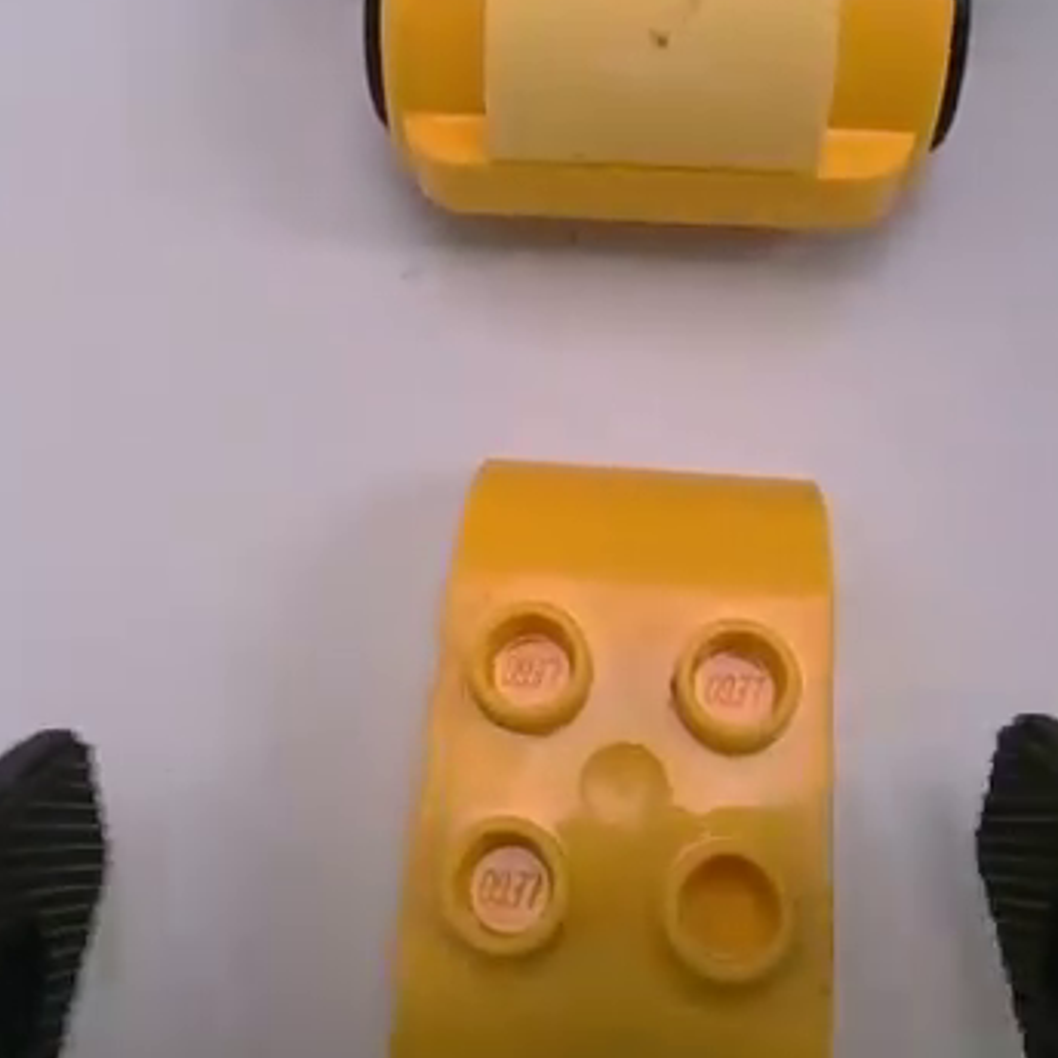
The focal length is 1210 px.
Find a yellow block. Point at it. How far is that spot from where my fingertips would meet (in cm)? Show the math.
Where the fingertips would meet: at (546, 791), depth ≈ 9.5 cm
Yellow block: at (619, 896), depth ≈ 8.4 cm
Ahead = object depth − fingertip depth = 8.4 − 9.5 = -1.1 cm
Right of the fingertips ≈ 0.5 cm
Down from the fingertips ≈ 0.4 cm
Straight-line distance = √(ahead² + right² + down²) = √((-1.1)² + 0.5² + 0.4²) = 1.3 cm
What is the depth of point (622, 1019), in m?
0.08
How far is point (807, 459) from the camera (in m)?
0.12
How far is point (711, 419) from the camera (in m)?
0.13
